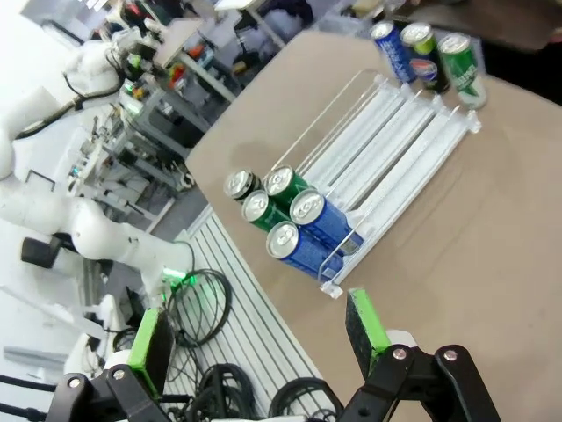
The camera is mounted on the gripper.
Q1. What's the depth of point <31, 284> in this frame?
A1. 232.0 centimeters.

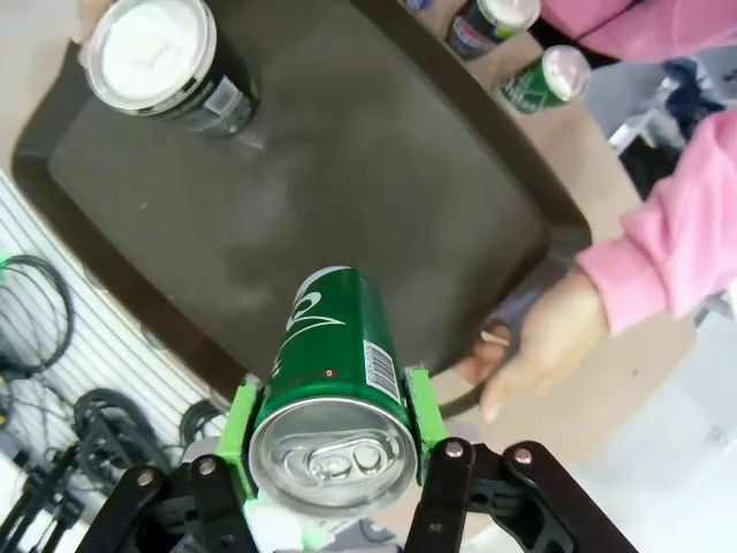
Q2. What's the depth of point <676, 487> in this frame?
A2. 111.9 centimeters.

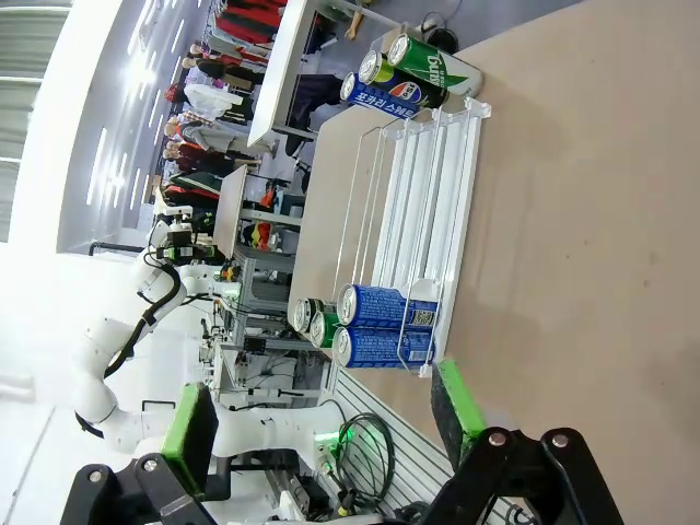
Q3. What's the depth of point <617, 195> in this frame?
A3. 32.0 centimeters.

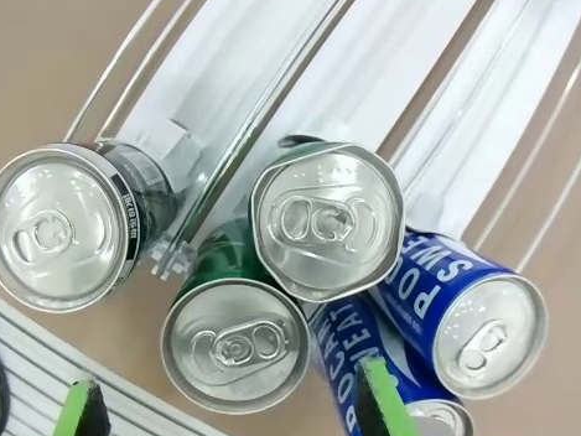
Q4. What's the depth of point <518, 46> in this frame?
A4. 27.5 centimeters.

